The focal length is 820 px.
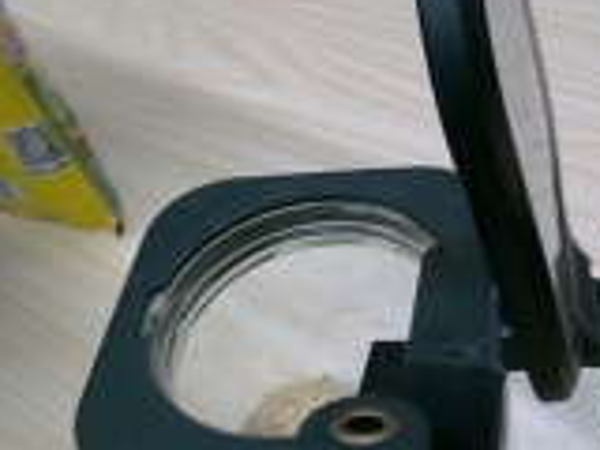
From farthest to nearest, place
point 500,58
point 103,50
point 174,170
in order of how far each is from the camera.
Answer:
1. point 103,50
2. point 174,170
3. point 500,58

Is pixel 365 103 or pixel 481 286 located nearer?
pixel 481 286

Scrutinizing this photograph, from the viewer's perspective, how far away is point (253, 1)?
0.410 meters

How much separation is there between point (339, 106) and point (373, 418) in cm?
27.1

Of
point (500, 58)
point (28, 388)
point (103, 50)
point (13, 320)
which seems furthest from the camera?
point (103, 50)

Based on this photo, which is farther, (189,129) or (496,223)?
(189,129)

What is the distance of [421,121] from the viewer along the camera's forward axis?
0.318 m

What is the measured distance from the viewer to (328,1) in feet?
1.297

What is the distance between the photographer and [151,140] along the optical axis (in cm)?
34.6

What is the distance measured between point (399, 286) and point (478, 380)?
189 mm

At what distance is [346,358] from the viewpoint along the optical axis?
9.70 inches

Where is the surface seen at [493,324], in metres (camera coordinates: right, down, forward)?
(0.019, 0.010, 0.080)

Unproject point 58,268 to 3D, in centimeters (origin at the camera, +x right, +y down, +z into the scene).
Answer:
(-8.0, 1.5, 30.4)

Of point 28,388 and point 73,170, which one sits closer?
point 28,388

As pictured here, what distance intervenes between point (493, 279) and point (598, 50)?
27.0cm

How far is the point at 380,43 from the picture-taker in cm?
36.3

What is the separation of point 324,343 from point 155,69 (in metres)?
0.180

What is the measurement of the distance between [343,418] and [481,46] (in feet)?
0.122

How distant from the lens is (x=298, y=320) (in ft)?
0.860

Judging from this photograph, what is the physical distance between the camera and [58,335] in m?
0.281

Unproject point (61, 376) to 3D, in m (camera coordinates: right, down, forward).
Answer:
(-0.070, 0.047, 0.269)

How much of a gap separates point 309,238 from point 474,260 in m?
0.087

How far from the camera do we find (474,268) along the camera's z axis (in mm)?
94
